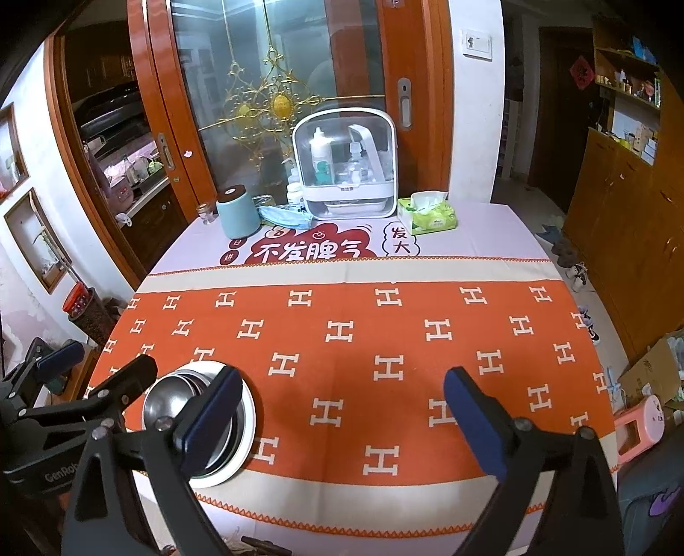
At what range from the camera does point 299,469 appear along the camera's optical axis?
295 mm

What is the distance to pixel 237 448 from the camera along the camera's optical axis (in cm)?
30.5

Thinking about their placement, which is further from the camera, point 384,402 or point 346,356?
point 346,356

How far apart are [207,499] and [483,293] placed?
605mm

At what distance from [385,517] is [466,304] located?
0.387 m

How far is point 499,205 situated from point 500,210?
0.090 feet

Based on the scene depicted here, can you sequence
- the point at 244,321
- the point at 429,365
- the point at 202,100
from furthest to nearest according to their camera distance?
the point at 202,100
the point at 244,321
the point at 429,365

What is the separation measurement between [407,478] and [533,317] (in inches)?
14.73

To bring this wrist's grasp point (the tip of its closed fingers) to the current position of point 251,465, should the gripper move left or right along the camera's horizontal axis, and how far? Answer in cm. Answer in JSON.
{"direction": "left", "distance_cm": 13.2}

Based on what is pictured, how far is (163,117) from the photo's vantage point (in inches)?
23.02

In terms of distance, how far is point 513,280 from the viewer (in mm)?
482

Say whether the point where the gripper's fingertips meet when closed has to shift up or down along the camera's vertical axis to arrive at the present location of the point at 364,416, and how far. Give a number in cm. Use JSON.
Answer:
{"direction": "down", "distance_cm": 13.7}

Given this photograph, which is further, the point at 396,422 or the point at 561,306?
the point at 561,306

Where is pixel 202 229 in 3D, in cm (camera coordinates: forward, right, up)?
(77.8, -48.0, 22.2)

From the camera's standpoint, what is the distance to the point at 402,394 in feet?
1.183

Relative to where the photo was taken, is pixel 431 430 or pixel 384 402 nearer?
pixel 431 430

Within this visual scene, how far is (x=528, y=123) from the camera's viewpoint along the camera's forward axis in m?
2.014

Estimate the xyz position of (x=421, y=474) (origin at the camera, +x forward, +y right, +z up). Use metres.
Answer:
(0.274, 0.103, -0.237)

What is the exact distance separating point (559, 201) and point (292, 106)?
3028 mm

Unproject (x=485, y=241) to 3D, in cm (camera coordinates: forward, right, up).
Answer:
(58.2, 36.0, 13.6)

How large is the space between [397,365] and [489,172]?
2.191 ft

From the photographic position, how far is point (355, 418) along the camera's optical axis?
343mm

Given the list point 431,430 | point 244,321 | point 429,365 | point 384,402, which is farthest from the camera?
point 244,321

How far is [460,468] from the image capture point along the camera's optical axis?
26.9cm

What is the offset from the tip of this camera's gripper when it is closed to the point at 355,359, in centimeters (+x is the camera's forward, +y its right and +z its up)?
(28.0, 1.9, -6.7)

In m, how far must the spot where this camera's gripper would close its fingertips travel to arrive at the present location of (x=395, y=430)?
0.257

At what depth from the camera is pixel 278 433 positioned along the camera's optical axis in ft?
1.093
